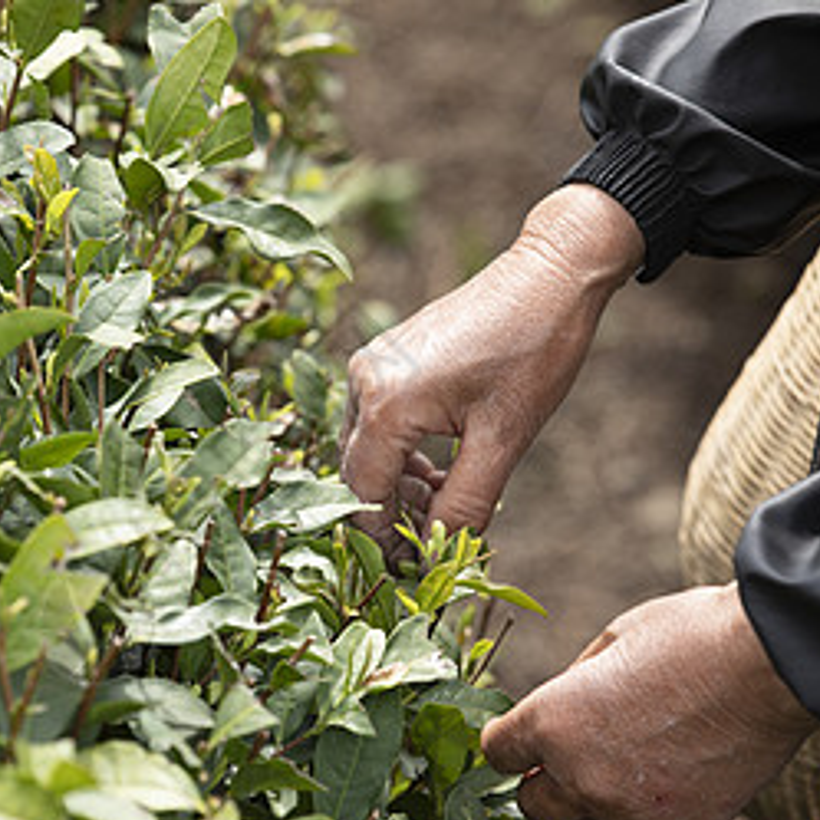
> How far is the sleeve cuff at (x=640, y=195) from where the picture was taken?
Approximately 1132 mm.
